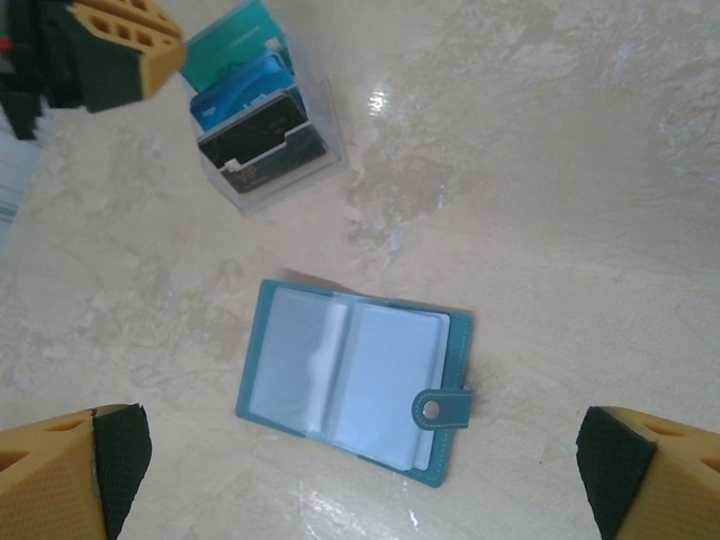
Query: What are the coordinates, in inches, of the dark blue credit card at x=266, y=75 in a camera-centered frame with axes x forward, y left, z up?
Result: 13.2, 2.7, 5.7
